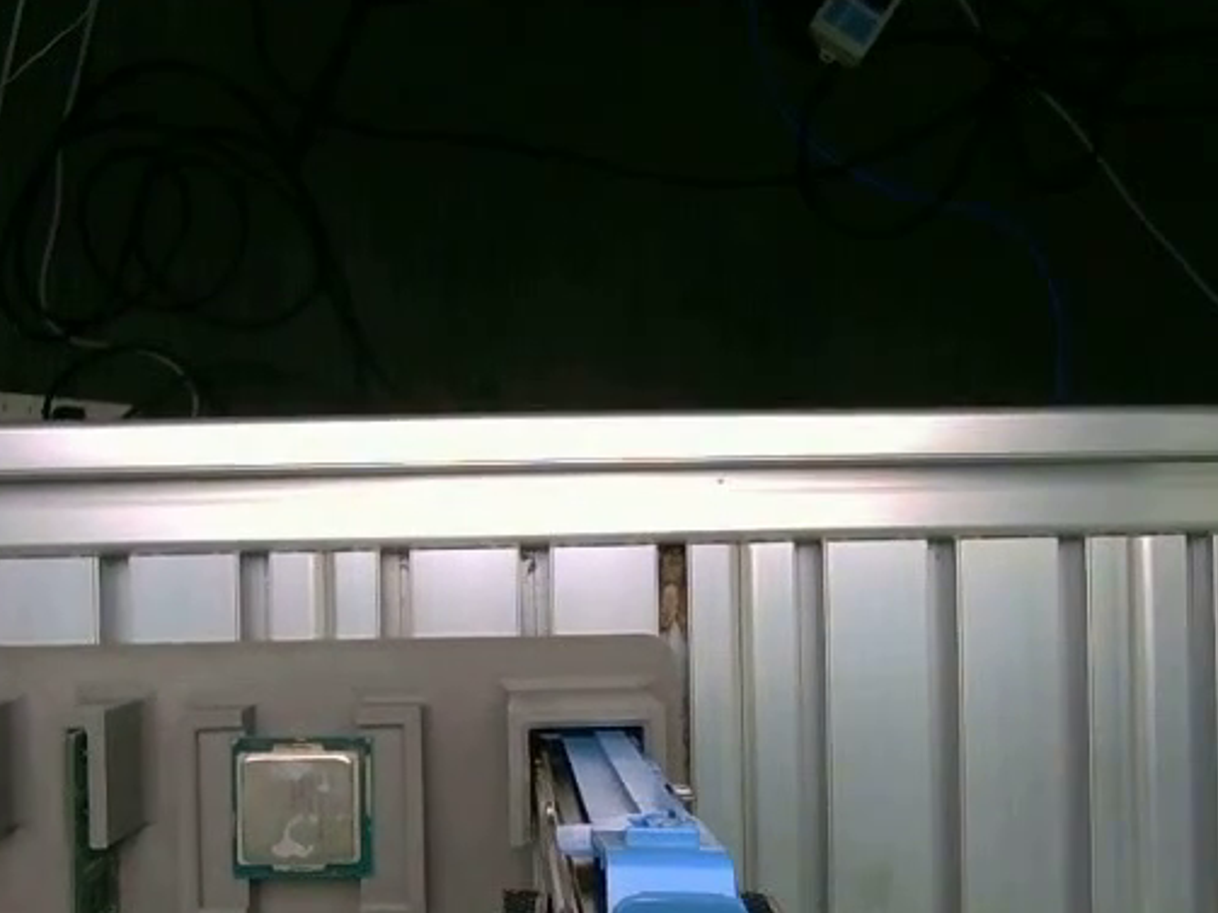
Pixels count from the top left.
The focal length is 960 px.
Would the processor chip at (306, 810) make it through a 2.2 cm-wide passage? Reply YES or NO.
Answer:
NO
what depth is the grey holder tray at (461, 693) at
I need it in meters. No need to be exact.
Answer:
about 0.27 m
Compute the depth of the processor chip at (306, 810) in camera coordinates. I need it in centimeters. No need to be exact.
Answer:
about 25 cm
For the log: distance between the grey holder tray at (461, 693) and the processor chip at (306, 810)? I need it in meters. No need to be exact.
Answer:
about 0.05 m
